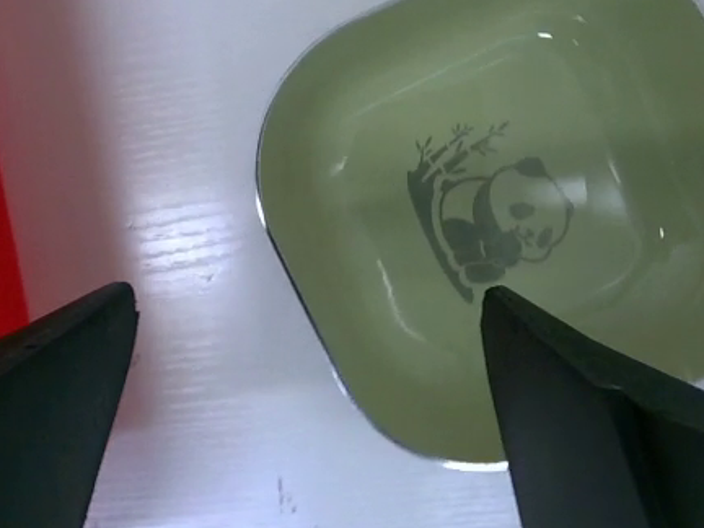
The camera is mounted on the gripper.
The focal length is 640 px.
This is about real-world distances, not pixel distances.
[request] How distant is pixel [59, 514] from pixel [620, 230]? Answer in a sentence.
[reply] My estimate is 191 mm.
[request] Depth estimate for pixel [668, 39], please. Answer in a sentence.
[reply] It's 215 mm away.
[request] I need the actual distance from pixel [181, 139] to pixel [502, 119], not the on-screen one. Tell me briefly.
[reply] approx 111 mm
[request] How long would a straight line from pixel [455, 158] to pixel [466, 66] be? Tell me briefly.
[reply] About 32 mm, straight-line.
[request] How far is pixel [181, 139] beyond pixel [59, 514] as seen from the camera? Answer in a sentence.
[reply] Depth difference is 106 mm.
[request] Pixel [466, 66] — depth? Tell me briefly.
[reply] Somewhere near 215 mm.
